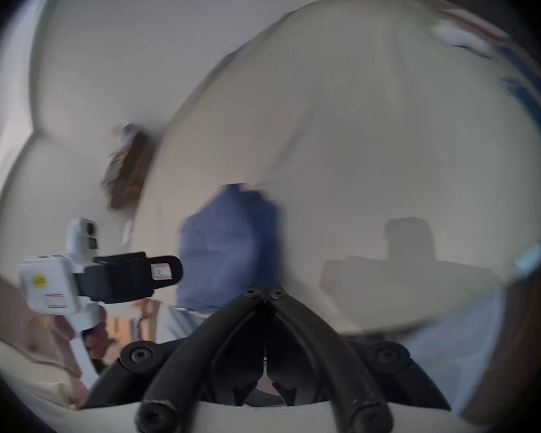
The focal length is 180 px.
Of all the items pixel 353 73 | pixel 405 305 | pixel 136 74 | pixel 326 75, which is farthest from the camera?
pixel 136 74

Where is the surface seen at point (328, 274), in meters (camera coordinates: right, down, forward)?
(0.066, 0.067, 0.193)

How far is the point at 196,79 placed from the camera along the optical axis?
1.09m

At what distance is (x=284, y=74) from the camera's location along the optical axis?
40.7 cm

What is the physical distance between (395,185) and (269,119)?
1.025 feet

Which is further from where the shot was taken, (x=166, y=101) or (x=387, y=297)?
(x=166, y=101)

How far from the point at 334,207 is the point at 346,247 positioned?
0.173ft

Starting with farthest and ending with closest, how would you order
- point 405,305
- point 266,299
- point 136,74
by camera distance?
point 136,74
point 405,305
point 266,299

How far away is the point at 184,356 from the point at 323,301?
175 mm

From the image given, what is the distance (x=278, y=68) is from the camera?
44.7 cm

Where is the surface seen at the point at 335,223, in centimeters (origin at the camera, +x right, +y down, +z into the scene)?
(7.8, 0.9, 20.8)

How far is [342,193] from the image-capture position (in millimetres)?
213

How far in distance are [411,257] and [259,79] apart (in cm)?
65.1

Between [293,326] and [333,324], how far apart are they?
0.453ft

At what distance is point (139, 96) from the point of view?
42.96 inches

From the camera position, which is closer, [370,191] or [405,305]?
[405,305]

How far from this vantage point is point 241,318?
0.236 feet

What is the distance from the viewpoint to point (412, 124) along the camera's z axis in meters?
0.17

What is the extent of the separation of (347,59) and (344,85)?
11.0 centimetres

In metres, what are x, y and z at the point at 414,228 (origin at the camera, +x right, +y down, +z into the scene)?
(0.147, 0.014, 0.145)

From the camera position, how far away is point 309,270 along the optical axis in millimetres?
210

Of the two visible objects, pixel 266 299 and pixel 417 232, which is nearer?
pixel 266 299

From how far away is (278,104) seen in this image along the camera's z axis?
1.214ft
